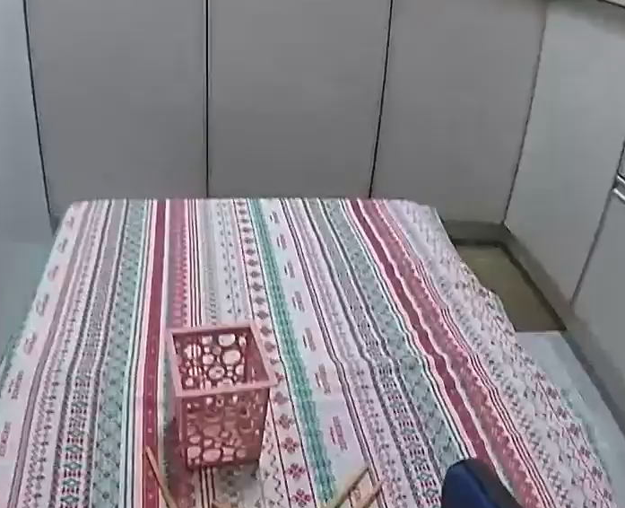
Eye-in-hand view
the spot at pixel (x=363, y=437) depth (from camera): 49.9 cm
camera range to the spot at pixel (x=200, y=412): 40.0 cm
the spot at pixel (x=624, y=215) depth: 105.0 cm
